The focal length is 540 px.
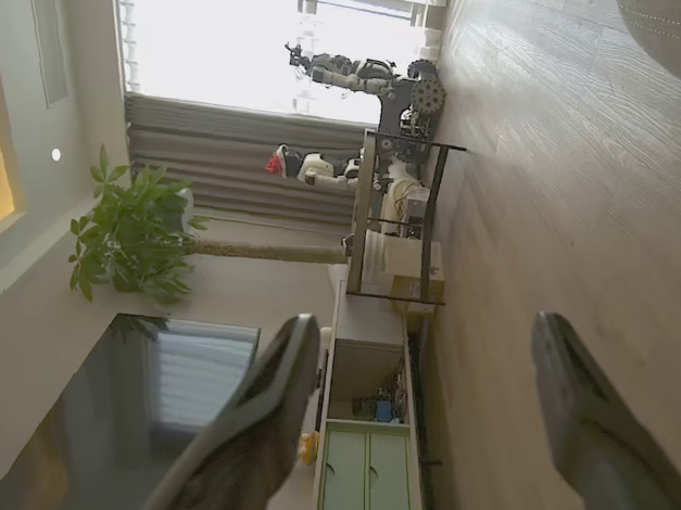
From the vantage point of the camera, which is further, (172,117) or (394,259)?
(172,117)

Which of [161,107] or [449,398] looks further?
[161,107]

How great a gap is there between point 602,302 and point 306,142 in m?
3.32

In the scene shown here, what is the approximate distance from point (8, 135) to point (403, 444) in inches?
124.44

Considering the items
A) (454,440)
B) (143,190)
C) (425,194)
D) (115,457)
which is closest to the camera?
(454,440)

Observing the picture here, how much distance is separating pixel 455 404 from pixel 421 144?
6.497ft

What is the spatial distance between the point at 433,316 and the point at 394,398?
1.894 ft

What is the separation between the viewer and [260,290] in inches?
139.47

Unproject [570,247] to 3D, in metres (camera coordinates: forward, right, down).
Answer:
(1.178, 0.526, -0.015)

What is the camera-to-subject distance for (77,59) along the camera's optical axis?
13.785 feet

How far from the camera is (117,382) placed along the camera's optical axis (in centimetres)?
284.9

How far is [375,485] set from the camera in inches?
73.06

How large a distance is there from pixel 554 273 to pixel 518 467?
53.4 cm

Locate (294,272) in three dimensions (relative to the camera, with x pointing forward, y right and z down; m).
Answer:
(3.664, -0.290, 0.120)

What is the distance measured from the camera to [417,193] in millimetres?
3116

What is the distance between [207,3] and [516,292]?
3.39 m

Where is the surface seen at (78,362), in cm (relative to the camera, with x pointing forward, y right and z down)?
(319.8, -141.4, 59.1)

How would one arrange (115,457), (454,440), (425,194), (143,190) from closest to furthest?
1. (454,440)
2. (115,457)
3. (425,194)
4. (143,190)

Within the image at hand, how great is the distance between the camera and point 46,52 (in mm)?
3961

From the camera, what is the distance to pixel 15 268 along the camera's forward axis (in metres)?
3.90

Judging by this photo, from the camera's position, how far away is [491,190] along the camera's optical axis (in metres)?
1.95

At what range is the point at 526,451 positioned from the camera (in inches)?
52.41
